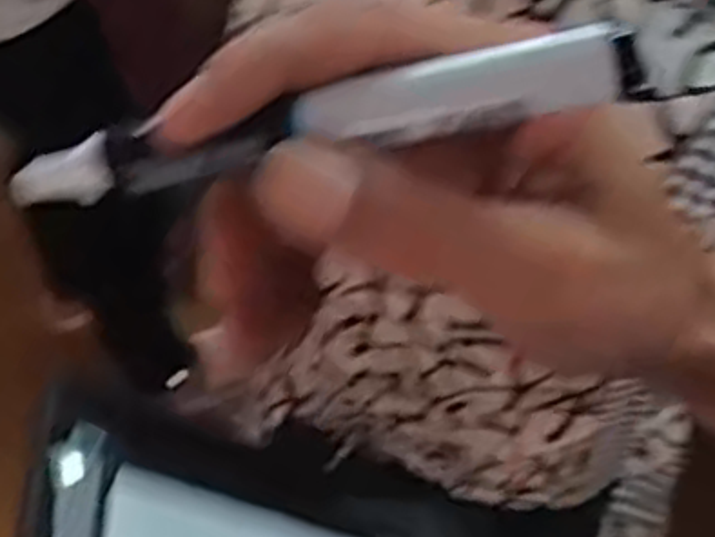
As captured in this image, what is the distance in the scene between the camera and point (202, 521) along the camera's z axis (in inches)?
9.90

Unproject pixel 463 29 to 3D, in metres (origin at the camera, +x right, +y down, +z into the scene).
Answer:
(0.023, -0.052, 0.251)

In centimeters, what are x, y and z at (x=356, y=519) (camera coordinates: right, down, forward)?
(-0.2, 19.4, 92.8)

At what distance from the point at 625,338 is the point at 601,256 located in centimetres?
2.2

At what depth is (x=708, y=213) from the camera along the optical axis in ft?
2.084

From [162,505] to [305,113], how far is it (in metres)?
0.086

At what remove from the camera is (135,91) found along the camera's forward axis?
1.159 meters

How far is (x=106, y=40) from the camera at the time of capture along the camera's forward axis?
1.107 metres

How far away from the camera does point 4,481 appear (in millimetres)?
2597

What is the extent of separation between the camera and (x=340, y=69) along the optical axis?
0.235 m

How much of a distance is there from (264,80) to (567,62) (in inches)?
2.37

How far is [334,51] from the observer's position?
0.233m

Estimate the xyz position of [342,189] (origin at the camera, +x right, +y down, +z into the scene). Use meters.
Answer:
(-0.003, -0.016, 0.235)

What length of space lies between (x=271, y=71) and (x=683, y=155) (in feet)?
1.417

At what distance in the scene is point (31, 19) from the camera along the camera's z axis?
1110mm

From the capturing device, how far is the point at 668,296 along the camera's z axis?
268 millimetres
